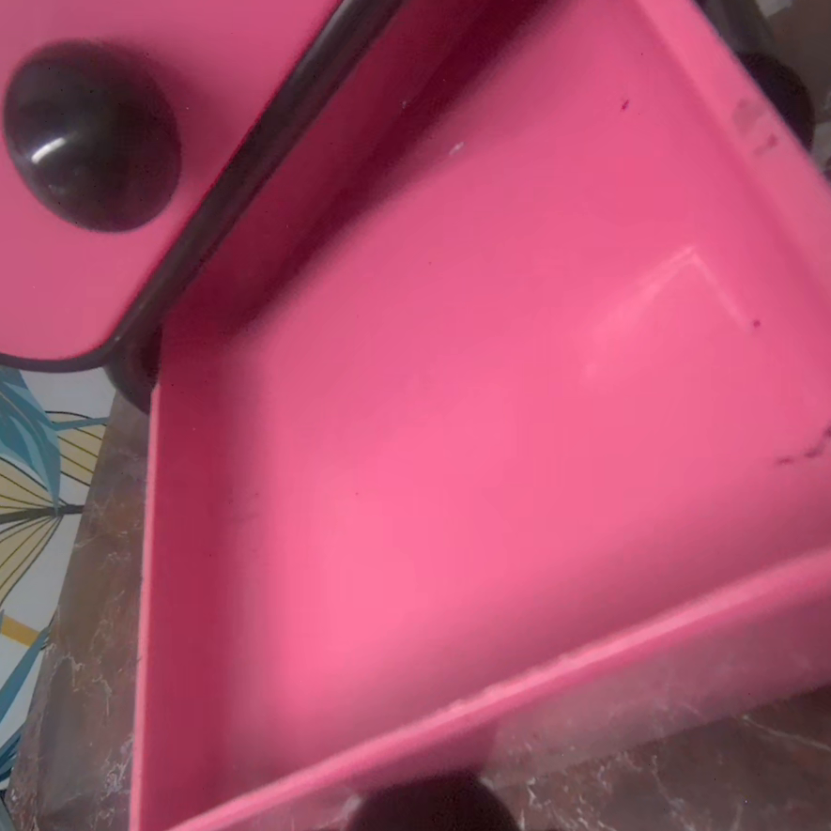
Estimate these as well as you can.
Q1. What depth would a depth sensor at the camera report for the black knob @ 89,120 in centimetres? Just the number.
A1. 11.1

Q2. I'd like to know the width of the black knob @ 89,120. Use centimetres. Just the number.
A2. 2.9

